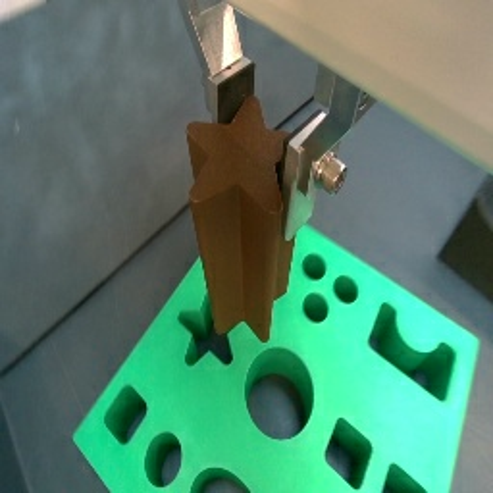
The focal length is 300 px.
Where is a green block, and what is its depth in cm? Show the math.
Location: (382, 378)
Endpoints: (128, 360), (474, 360)
Size in the image = 474 - 128 = 346 px
True size ≈ 28.1 cm
Distance = focal length × true size / size in the image = 300 × 28.1 / 346 = 24.4 cm
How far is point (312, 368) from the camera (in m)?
0.240
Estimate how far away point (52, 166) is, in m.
0.301
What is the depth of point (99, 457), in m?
0.216
